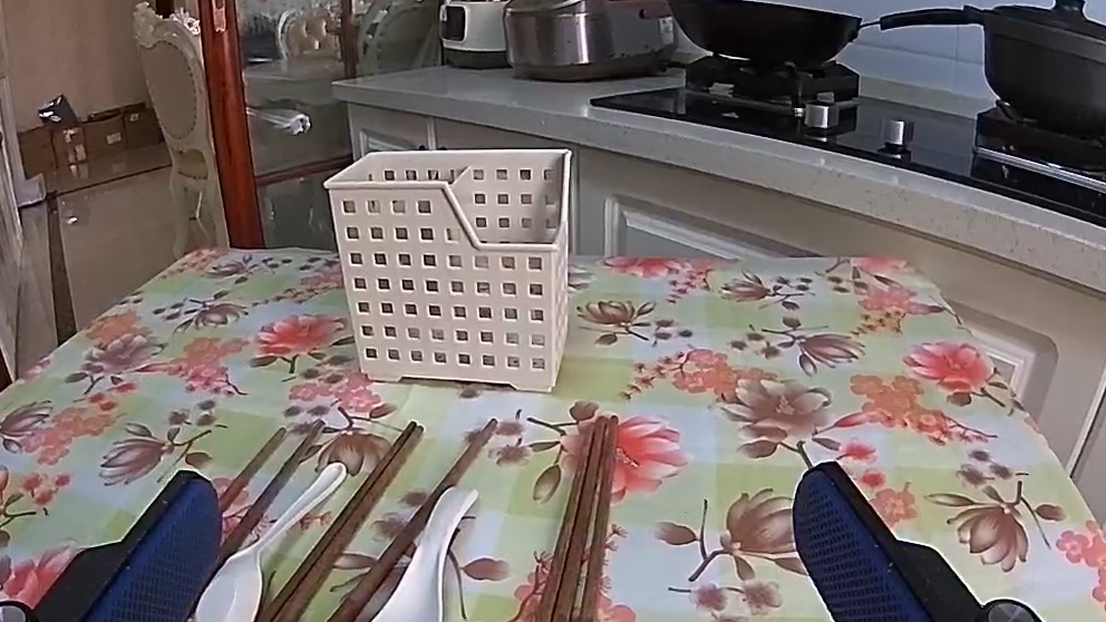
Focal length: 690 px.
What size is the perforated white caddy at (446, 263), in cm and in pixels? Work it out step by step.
Real span ~ 16.2 cm
Opposite edges: (445, 379), (448, 151)
Apparent span = sqrt((448 - 445)**2 + (379 - 151)**2) = 228 px
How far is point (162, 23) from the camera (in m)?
2.163
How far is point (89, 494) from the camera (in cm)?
36.6
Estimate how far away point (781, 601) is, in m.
0.285
